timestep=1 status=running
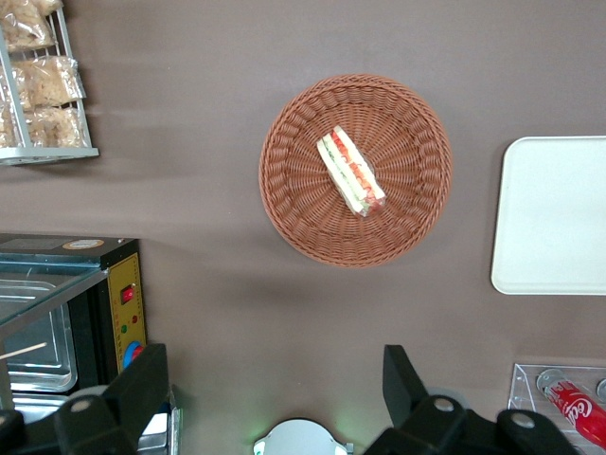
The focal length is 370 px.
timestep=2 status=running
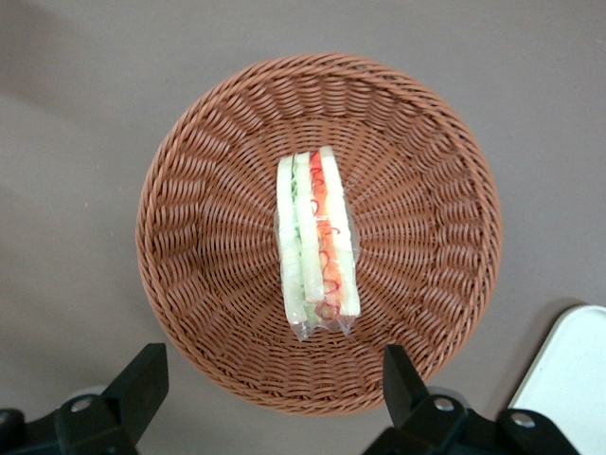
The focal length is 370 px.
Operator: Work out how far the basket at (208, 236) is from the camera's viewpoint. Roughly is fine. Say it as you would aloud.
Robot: thirty-four centimetres
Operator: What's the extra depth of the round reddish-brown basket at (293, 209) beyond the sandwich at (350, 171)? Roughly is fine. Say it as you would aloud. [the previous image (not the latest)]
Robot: ten centimetres
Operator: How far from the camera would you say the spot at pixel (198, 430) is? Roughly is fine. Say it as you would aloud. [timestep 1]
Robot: seventy-five centimetres
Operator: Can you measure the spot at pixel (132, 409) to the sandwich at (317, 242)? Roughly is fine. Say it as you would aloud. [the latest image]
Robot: fifteen centimetres
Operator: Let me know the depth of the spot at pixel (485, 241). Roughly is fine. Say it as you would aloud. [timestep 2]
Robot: twenty-nine centimetres
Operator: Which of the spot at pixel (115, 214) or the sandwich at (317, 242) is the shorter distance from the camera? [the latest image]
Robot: the sandwich at (317, 242)
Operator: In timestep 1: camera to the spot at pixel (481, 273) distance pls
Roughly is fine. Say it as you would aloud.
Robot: sixty-four centimetres
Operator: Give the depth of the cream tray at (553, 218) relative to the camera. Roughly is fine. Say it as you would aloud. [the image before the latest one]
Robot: sixty-one centimetres
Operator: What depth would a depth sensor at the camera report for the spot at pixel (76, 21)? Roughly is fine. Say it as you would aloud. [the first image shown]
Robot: fifty-nine centimetres
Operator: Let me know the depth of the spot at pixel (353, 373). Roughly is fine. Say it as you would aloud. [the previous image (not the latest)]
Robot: seventy centimetres
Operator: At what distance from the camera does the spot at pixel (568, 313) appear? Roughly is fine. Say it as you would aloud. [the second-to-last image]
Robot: sixty-five centimetres
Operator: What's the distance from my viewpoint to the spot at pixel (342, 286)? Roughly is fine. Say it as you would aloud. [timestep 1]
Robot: sixty-six centimetres
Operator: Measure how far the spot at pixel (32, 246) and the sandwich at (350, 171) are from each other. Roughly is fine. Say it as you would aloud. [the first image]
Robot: fifty-three centimetres
